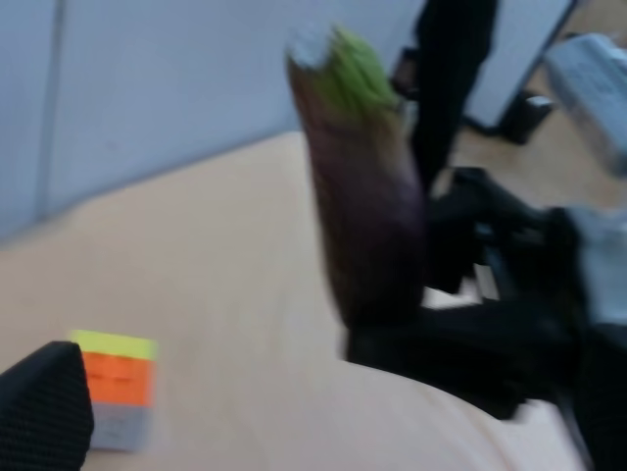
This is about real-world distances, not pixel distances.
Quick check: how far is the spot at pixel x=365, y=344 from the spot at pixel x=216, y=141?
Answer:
53.6 cm
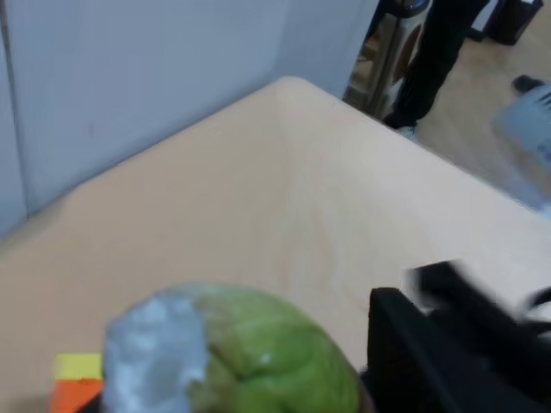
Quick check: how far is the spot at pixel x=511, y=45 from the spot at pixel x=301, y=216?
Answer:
254.5 cm
